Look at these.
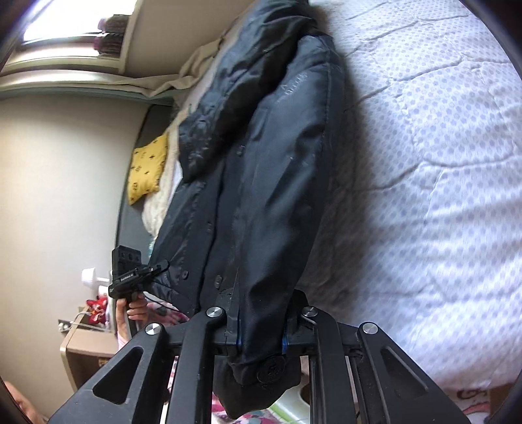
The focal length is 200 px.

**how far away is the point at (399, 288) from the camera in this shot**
0.091 metres.

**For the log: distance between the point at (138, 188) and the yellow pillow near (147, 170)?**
0.109 metres.

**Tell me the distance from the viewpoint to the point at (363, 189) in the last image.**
0.124 metres.

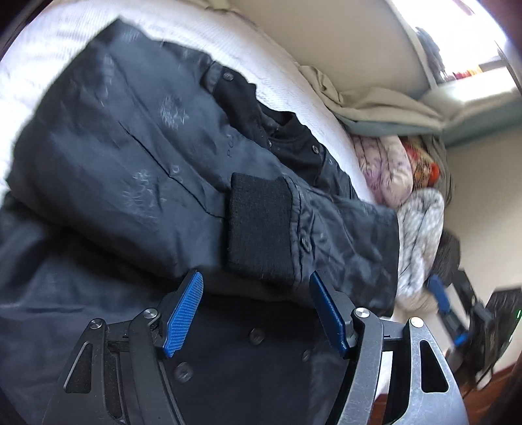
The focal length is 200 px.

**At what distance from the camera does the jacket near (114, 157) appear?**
0.088 metres.

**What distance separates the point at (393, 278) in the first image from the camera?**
0.097 metres.

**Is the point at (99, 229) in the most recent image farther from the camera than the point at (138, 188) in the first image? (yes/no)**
No.

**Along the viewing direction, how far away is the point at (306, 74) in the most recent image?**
0.591 metres.

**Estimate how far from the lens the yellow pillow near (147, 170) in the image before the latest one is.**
0.908 metres.

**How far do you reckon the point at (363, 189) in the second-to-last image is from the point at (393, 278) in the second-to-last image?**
0.063 metres.

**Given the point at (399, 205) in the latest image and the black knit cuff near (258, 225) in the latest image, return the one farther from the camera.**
The point at (399, 205) in the latest image.

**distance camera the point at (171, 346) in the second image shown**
0.062 metres.

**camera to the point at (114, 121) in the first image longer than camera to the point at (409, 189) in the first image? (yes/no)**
Yes.

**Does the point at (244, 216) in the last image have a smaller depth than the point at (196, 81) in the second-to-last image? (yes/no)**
Yes.

